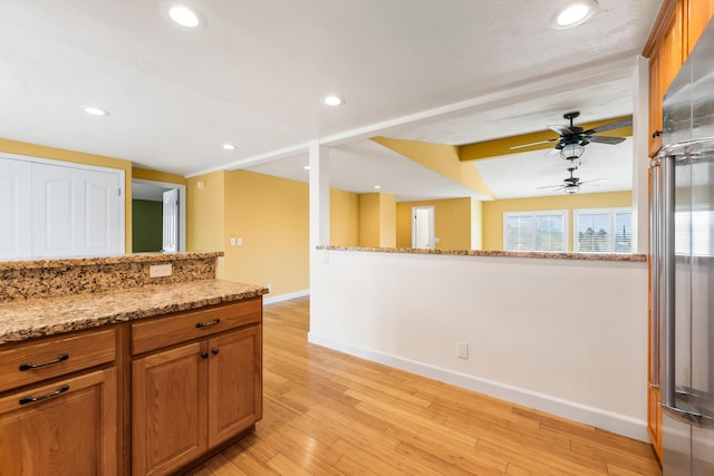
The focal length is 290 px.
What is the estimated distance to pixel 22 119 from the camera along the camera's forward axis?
9.01 ft

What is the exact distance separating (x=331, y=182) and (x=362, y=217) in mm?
1743

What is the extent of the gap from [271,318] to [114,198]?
2.72 m

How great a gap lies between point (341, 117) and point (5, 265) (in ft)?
7.68

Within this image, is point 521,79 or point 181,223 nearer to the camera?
point 521,79

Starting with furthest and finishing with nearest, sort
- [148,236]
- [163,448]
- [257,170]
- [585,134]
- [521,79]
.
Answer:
[148,236] > [257,170] > [585,134] > [521,79] > [163,448]

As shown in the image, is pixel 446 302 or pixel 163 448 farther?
pixel 446 302

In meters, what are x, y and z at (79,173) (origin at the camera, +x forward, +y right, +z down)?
(3.75, -3.55, -0.83)

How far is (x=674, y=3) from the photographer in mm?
1287

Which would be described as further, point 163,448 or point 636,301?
point 636,301

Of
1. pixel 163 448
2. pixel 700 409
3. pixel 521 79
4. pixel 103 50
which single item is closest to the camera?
pixel 700 409

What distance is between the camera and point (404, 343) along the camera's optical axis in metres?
2.68

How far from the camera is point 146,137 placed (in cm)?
327

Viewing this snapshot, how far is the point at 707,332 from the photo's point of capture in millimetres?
923

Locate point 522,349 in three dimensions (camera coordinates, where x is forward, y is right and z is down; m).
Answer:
(2.10, 1.19, 0.80)

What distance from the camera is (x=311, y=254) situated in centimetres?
337

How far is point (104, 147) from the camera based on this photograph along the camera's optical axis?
3.62m

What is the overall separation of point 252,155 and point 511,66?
3.25 m

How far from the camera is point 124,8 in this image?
138 centimetres

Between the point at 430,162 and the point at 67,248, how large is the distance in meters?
4.89

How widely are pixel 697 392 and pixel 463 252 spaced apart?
4.82 feet

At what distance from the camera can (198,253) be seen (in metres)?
2.00

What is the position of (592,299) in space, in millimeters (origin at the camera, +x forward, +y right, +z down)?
(1861, 1499, 390)
